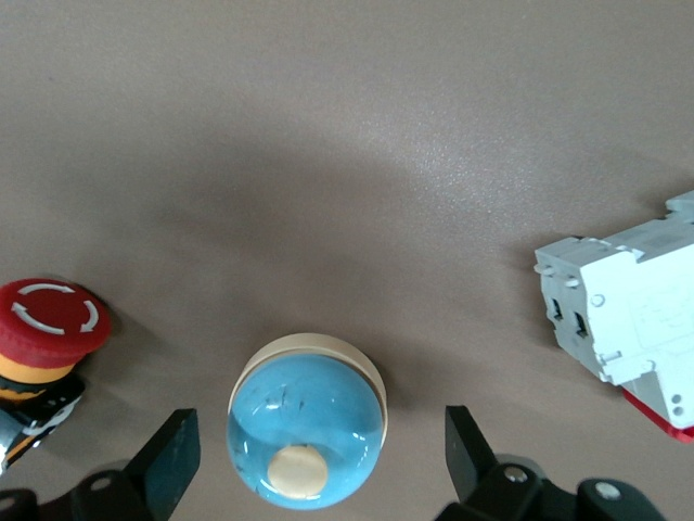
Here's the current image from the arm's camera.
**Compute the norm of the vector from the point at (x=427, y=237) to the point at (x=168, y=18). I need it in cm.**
Roughly 12.3 centimeters in a straight line.

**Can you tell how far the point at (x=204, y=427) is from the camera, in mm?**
The point at (x=204, y=427) sits about 179 millimeters away.

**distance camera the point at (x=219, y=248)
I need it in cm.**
Approximately 16.3 centimeters.

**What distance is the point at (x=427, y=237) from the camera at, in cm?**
Close to 16.2 centimeters.

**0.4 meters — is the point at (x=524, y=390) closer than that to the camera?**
yes

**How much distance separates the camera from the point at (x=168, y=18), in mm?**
I'd say 148 millimeters.

